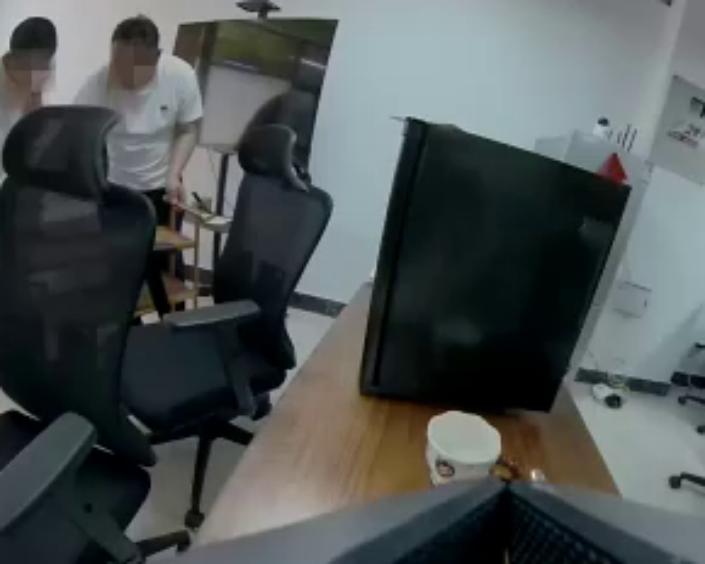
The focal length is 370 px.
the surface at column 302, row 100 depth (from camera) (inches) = 69.4
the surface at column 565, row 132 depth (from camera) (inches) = 74.7
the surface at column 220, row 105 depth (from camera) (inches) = 83.2
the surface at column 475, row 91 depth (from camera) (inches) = 78.8
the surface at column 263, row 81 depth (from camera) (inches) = 75.6
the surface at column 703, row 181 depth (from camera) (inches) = 60.9
